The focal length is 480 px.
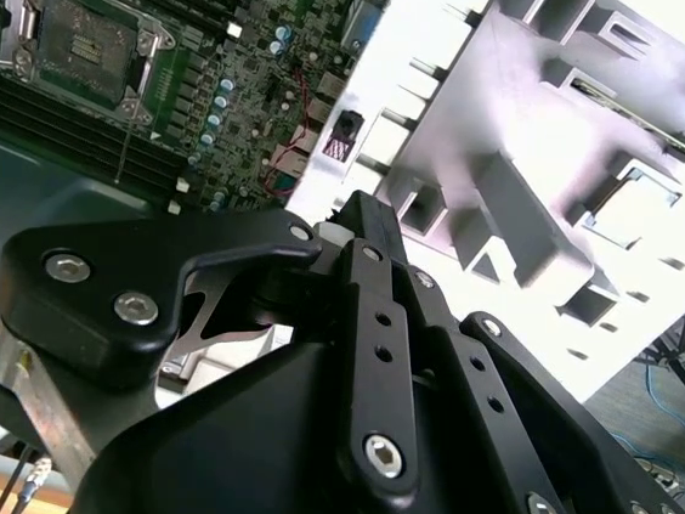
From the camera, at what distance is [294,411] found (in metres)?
0.07

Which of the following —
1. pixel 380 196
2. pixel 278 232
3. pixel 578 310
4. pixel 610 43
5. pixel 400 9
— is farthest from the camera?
pixel 578 310

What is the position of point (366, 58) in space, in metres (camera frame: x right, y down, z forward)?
(0.008, -0.070, 0.168)

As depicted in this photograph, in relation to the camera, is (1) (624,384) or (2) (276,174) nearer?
(2) (276,174)

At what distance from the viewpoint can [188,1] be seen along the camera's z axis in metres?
0.29

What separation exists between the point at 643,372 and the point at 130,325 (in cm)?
190.5

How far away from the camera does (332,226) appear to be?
0.453 feet

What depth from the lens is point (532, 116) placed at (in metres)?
0.34

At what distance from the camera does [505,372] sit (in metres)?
0.11

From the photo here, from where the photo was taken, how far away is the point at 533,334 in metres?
0.46

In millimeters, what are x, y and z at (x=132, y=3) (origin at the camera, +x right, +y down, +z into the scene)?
(-130, -157, 291)

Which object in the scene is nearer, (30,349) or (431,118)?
(30,349)

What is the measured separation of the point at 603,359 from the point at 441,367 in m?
0.45

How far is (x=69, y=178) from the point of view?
13.63 inches

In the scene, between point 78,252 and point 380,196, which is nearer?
point 78,252

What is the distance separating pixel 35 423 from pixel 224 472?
37mm

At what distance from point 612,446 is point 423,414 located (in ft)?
0.12

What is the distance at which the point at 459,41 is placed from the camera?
32.1cm

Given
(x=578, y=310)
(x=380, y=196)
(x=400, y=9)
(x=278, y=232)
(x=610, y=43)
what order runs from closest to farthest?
1. (x=278, y=232)
2. (x=400, y=9)
3. (x=610, y=43)
4. (x=380, y=196)
5. (x=578, y=310)

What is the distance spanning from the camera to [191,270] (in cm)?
8.6

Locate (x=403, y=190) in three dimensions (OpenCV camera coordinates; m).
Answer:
(0.044, -0.048, 0.350)

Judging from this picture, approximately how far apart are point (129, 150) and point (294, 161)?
125 mm
